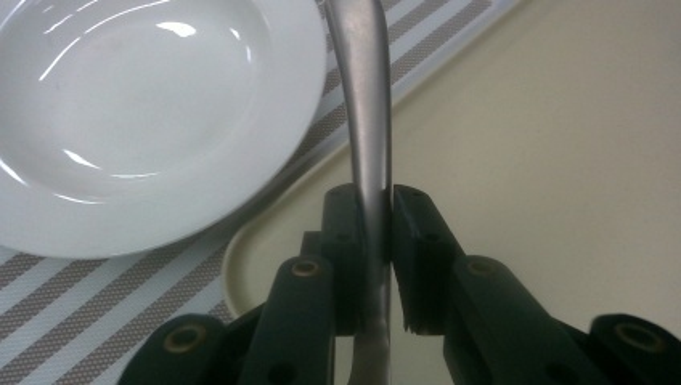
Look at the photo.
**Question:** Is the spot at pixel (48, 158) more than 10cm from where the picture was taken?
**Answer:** yes

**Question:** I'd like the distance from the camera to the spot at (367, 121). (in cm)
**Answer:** 9.3cm

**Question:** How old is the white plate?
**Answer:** Can't tell from the photo.

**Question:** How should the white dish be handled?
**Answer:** Gently, since it may break.

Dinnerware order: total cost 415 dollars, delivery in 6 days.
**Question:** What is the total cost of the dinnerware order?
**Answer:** 415 dollars.

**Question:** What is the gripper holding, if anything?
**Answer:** A silver metal utensil.

